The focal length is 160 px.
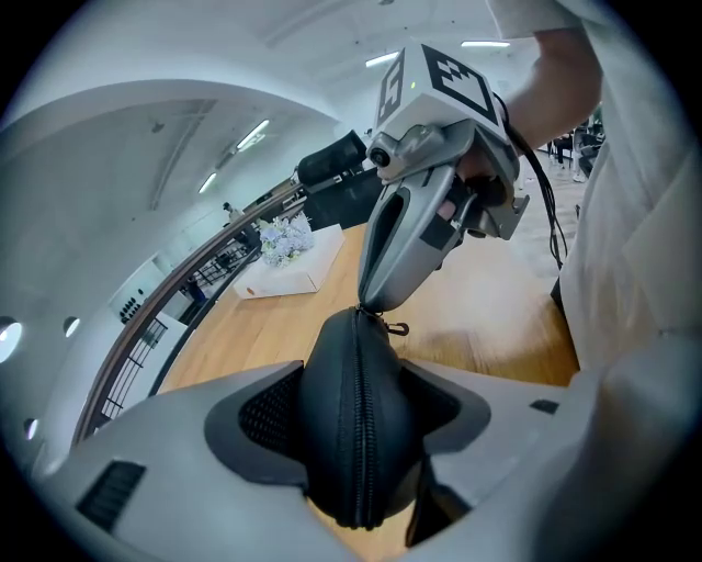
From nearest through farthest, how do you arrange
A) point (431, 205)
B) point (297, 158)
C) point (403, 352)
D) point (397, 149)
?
point (431, 205), point (397, 149), point (403, 352), point (297, 158)

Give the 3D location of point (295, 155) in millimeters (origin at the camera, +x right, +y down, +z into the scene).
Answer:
(-1387, -3256, 3604)

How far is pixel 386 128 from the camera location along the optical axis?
9.8 centimetres

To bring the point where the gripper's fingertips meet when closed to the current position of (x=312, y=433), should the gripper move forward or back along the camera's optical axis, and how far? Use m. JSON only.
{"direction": "back", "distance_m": 0.052}

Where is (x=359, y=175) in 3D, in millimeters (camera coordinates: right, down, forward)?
(46, -480, 680)

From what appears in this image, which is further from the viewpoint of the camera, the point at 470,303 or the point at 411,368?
the point at 470,303

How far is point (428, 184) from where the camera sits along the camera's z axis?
0.086 metres

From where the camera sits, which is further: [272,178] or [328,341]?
[272,178]

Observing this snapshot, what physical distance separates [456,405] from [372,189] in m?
0.776

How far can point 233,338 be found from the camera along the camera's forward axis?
0.371 m

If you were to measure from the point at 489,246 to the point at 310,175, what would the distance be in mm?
737

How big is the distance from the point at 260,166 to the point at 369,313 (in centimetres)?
540.2

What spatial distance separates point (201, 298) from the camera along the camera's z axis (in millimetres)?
3664

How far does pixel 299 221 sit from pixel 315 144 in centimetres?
452.3

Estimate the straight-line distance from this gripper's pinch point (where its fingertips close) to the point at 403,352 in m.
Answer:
0.115

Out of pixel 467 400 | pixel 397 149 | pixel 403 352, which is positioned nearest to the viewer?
pixel 467 400

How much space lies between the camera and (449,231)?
3.46 inches

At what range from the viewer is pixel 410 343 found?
8.07 inches

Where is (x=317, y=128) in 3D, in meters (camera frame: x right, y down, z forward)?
(-0.772, -3.716, 3.192)

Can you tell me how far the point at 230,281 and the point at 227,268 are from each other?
3554mm

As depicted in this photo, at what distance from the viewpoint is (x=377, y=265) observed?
112 millimetres

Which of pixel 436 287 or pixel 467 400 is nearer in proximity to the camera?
pixel 467 400

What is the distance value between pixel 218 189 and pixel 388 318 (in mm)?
6233

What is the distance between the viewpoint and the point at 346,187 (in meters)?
0.720

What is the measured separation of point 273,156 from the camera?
141.28 inches

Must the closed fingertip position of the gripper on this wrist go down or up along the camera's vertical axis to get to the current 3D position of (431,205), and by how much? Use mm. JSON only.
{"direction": "up", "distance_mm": 95}

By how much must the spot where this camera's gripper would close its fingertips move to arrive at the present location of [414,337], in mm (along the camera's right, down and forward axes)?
(80, 24, 99)
